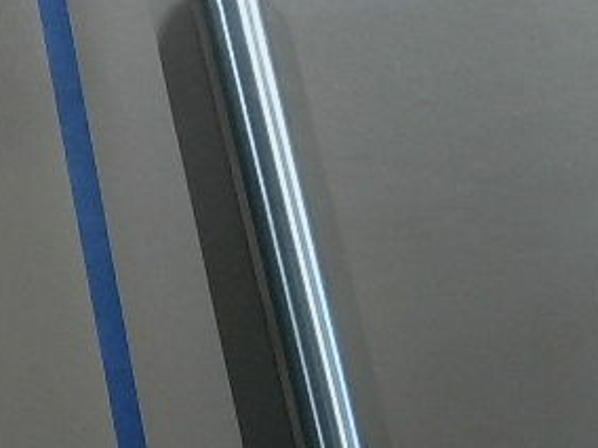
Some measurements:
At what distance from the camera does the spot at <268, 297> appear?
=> Maybe 33.8 cm.
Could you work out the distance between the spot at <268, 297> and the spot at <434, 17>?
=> Roughly 11.8 cm.
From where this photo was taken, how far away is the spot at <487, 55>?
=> Approximately 36.6 cm.
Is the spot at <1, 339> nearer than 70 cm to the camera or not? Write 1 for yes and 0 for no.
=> 1
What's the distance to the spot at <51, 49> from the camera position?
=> About 32.8 cm.
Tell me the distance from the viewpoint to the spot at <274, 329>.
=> Roughly 33.9 cm from the viewpoint.
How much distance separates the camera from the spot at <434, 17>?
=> 36.0 cm, roughly.
